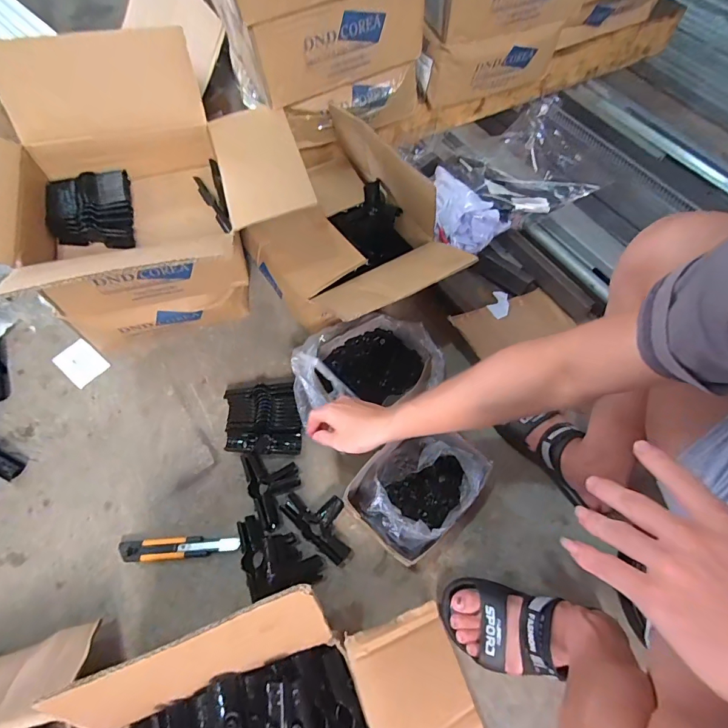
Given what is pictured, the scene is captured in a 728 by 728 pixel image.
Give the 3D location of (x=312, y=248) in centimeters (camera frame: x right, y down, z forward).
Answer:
(-10.3, -23.0, 82.7)

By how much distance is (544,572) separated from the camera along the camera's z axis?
0.649 m

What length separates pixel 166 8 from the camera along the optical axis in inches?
38.06

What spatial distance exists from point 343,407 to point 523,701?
0.487 m

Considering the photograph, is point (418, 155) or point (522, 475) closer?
point (522, 475)

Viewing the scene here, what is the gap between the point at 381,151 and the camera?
2.442 feet

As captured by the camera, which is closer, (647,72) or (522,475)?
(522,475)

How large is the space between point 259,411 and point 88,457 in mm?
306

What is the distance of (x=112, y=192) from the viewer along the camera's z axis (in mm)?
763

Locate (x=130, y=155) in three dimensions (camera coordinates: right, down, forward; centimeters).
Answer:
(-42.8, -38.2, 76.3)

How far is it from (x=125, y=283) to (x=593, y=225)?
3.062 ft

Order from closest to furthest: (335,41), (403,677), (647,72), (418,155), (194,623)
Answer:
(403,677)
(194,623)
(335,41)
(418,155)
(647,72)

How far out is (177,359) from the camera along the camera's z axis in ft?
2.686

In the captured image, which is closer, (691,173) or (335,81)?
(335,81)

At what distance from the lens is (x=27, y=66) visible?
631 millimetres

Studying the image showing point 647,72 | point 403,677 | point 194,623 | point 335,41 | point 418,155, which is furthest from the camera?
point 647,72

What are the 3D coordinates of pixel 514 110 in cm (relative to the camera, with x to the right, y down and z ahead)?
(39.6, -66.5, 109.1)

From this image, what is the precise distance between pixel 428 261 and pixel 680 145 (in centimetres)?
86.5

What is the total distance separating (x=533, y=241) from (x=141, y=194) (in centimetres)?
81.0

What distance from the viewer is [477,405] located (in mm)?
477

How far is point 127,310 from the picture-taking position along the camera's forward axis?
721mm

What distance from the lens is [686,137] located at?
3.583 ft

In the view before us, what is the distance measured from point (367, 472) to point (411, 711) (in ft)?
0.999
